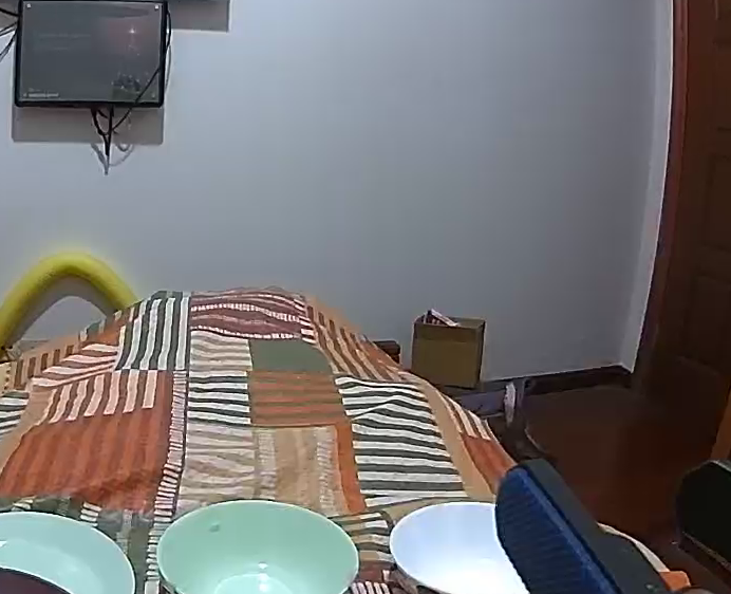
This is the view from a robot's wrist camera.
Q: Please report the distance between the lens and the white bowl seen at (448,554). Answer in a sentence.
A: From the viewpoint of this photo, the white bowl seen at (448,554) is 1.7 feet away.
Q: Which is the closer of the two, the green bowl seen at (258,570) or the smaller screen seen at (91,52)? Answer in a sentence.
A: Comparing the green bowl seen at (258,570) and the smaller screen seen at (91,52), the smaller distance from the camera belongs to the green bowl.
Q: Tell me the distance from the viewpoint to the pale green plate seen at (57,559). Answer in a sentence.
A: Relative to the camera, the pale green plate seen at (57,559) sits at a depth of 1.5 feet.
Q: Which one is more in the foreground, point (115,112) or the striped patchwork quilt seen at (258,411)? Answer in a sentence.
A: In the comparison between point (115,112) and the striped patchwork quilt seen at (258,411), the closer to the camera is the striped patchwork quilt seen at (258,411).
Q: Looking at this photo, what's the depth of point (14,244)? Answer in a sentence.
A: The distance between the lens and point (14,244) is 5.2 feet.
